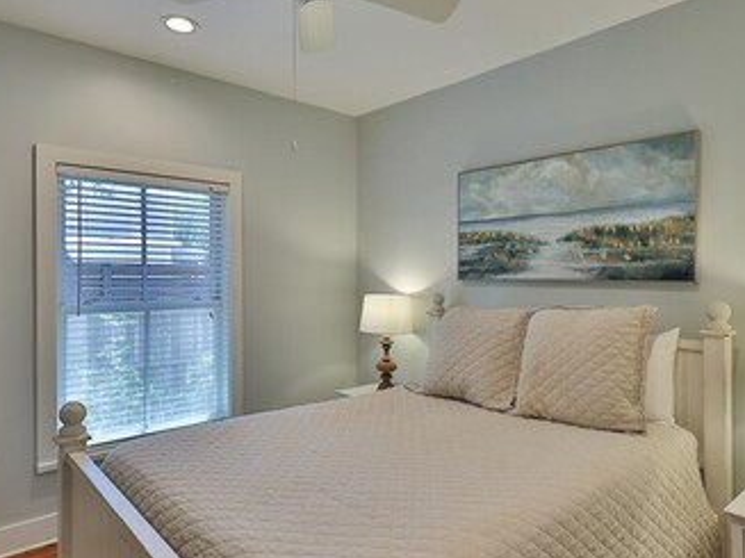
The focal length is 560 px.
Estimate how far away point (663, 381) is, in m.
2.285
